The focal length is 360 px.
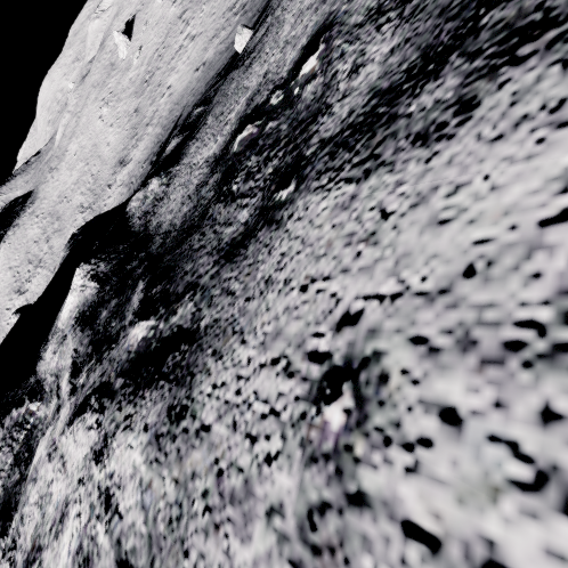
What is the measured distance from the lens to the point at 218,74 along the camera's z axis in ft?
61.4

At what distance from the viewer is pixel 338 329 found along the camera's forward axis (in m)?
0.90

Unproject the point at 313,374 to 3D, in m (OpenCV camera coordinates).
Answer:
(0.07, 0.22, 0.90)

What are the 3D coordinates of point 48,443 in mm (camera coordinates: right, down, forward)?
(-1503, 1016, 2355)

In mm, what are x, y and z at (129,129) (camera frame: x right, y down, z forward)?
(-18049, -18080, 42869)

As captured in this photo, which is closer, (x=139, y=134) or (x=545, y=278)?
(x=545, y=278)

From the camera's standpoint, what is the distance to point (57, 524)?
5.77 feet

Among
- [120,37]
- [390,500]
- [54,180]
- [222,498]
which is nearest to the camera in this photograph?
[390,500]

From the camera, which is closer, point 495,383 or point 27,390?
point 495,383

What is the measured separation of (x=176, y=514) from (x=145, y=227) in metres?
2.99

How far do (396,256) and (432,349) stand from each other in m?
0.25

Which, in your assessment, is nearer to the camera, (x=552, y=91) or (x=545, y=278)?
(x=545, y=278)

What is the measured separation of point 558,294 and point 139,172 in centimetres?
3197

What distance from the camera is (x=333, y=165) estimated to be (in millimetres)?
1267

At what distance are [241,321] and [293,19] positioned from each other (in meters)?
2.33

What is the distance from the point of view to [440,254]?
29.2 inches

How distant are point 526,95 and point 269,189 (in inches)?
43.7

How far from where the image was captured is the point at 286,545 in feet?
2.49

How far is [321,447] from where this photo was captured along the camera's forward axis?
2.58ft

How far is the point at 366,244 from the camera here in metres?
0.94

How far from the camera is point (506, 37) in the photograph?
34.2 inches

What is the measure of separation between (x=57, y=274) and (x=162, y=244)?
212 inches

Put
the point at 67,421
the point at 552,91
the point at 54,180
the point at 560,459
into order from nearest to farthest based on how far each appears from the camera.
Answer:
the point at 560,459, the point at 552,91, the point at 67,421, the point at 54,180
